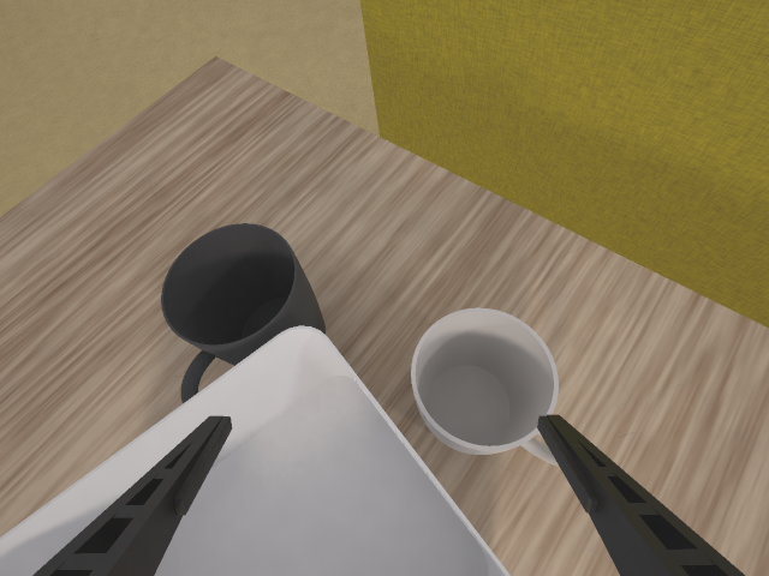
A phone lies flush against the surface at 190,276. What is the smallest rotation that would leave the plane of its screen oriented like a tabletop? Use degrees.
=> About 89 degrees
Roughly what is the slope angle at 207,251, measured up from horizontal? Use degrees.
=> About 89 degrees
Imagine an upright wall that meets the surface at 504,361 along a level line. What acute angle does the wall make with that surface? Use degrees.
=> About 6 degrees
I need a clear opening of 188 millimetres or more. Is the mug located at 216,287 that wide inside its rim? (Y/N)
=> N
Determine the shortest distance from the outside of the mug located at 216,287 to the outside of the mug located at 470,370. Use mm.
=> About 83 millimetres
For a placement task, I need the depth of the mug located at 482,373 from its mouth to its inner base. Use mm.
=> About 95 millimetres
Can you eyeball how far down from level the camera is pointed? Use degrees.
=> About 63 degrees
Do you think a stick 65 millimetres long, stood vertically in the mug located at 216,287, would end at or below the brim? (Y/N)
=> Y
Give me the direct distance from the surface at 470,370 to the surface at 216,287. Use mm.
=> About 213 millimetres
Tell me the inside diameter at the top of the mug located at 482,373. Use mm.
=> About 76 millimetres
